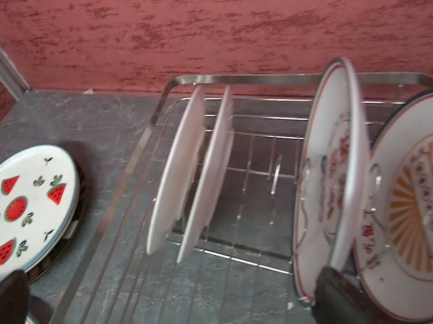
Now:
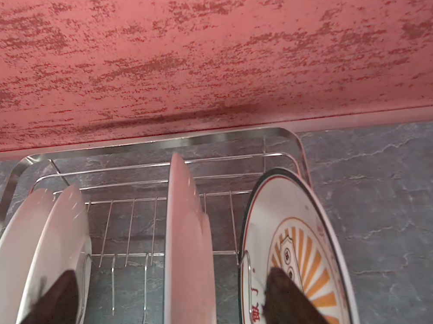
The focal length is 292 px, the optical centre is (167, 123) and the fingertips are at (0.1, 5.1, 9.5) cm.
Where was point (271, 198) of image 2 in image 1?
[419, 116]
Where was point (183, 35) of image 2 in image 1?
out of view
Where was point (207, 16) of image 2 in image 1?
out of view
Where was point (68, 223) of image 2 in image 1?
[227, 118]
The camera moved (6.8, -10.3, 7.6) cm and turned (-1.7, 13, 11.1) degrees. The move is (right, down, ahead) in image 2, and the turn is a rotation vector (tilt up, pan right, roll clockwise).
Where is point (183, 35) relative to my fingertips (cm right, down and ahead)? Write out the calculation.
Match in image 1: out of view, so can't triangulate
Estimated depth ≈ 31.7 cm
Right of the camera ≈ 1.8 cm
Down from the camera ≈ -9.0 cm
From the fingertips = (right, down, depth) − fingertips = (1.8, -9.0, 31.7) − (0.1, 5.1, 9.5) = (1.7, -14.1, 22.2) cm
If I closed now, would that point be between the fingertips? no
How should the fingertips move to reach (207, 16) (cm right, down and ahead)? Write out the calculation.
Match in image 1: out of view, so can't triangulate
Estimated depth ≈ 29.8 cm
Right of the camera ≈ 4.1 cm
Down from the camera ≈ -10.3 cm
From the fingertips = (right, down, depth) − fingertips = (4.1, -10.3, 29.8) − (0.1, 5.1, 9.5) = (4.0, -15.4, 20.3) cm
If I closed now, would that point be between the fingertips? no
